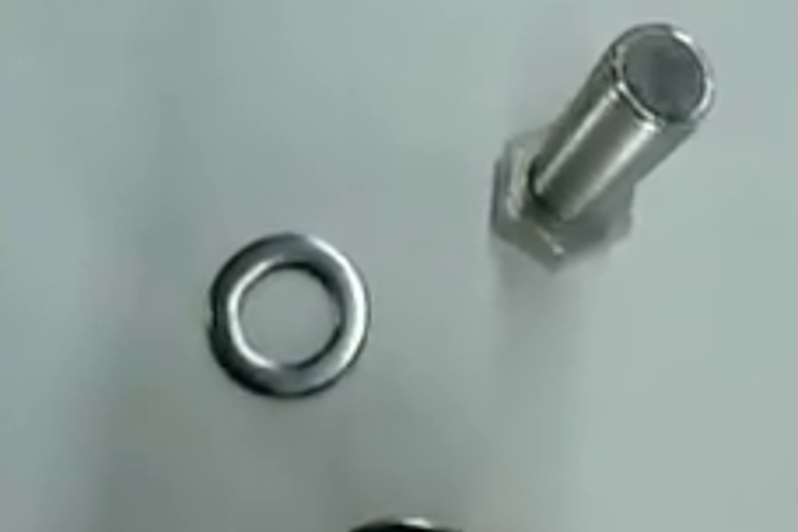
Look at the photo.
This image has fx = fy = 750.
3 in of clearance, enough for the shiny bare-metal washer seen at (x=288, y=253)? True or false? true
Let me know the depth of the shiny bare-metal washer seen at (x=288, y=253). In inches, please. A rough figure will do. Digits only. 6
